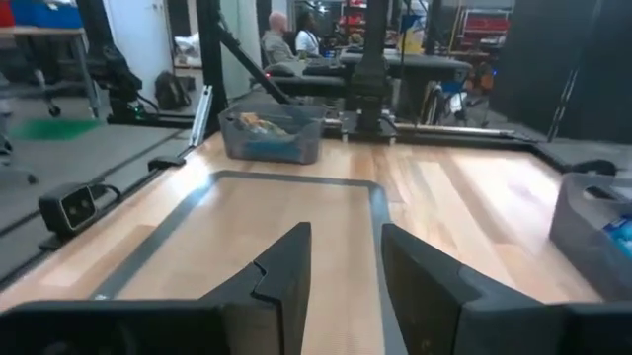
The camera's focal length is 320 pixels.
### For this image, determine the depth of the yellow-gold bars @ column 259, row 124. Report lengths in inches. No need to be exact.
24 inches

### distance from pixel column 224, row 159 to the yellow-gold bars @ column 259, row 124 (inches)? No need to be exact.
4 inches

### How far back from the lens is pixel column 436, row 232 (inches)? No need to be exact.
16 inches

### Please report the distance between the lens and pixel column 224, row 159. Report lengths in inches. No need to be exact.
24 inches

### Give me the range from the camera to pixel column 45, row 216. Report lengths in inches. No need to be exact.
14 inches

